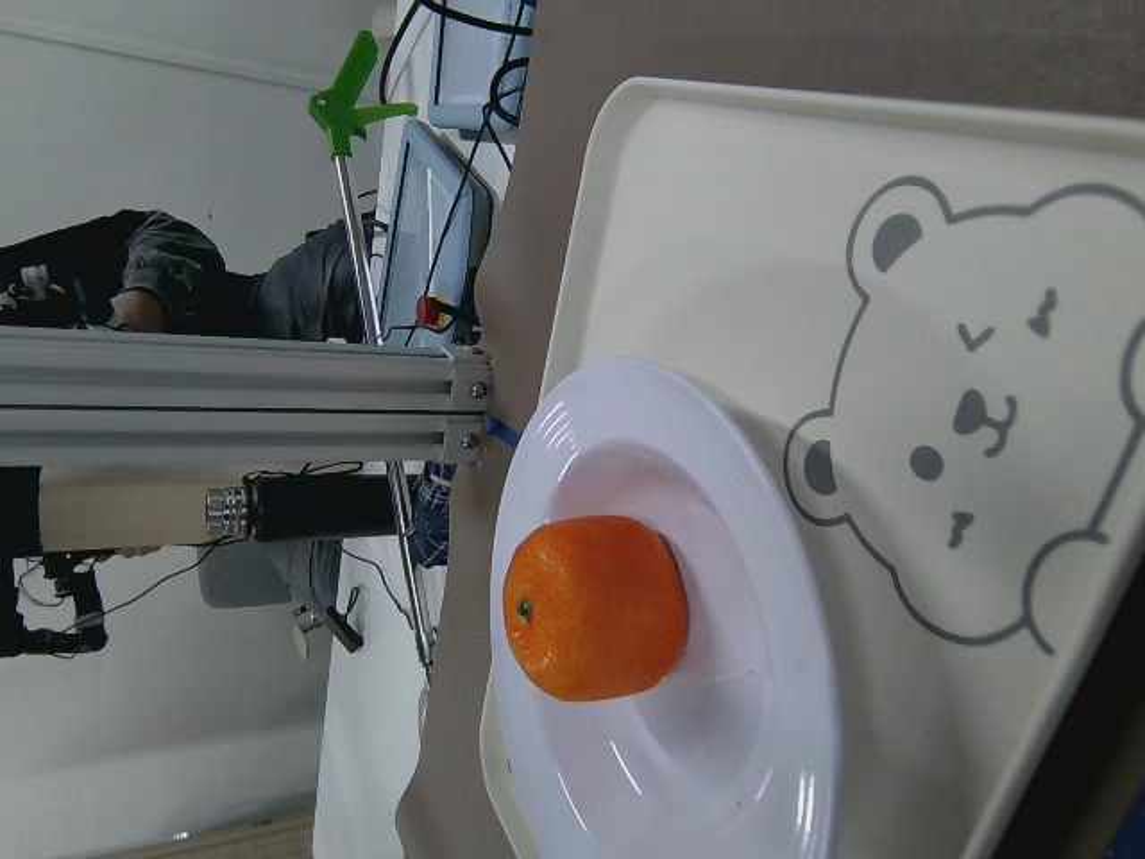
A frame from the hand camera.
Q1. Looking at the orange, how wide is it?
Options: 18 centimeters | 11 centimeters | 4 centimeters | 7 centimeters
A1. 7 centimeters

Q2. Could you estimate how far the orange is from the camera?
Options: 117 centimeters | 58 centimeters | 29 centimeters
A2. 29 centimeters

